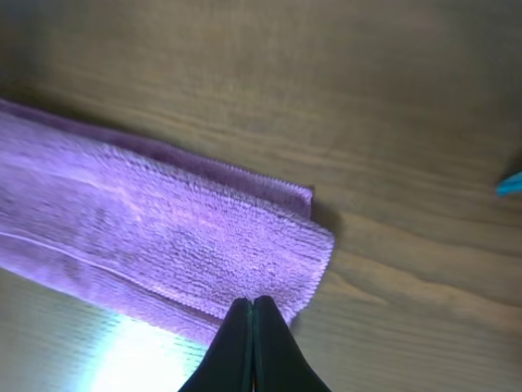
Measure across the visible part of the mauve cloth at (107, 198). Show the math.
Real span ≈ 11.5 cm
Edge pixels: (77, 296), (127, 135)
Span in the image = √((127 - 77)² + (296 - 135)²) = 169 px
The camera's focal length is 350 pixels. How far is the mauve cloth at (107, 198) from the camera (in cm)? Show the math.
Distance from the camera = focal length · real span / span in the image = 350 · 11.5 / 169 = 23.8 cm
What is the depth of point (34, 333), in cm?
24.5
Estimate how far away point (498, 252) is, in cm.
21.8
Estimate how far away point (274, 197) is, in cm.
23.2
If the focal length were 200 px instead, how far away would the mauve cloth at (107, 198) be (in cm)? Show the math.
Distance from the camera = focal length · real span / span in the image = 200 · 11.5 / 169 = 13.6 cm
